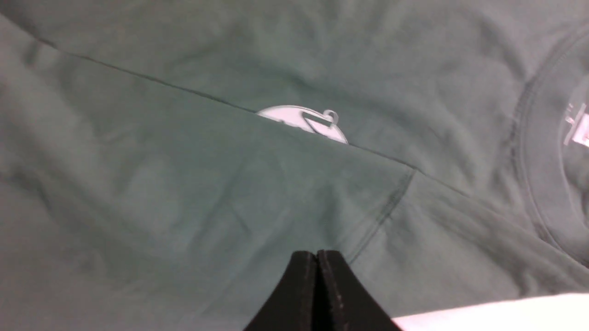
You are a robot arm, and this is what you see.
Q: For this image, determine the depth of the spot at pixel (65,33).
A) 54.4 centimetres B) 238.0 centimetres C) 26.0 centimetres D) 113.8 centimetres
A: C
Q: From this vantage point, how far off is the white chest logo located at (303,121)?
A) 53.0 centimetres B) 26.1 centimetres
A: B
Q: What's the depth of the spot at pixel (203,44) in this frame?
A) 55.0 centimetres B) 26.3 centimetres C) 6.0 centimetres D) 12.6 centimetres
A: B
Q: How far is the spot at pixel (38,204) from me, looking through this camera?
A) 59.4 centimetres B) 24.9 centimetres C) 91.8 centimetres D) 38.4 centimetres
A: B
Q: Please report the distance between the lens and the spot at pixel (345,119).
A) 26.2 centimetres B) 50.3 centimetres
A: A
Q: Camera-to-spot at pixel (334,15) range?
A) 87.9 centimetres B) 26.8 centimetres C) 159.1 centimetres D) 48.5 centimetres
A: B
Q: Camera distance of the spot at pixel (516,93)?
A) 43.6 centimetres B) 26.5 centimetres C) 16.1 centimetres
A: B
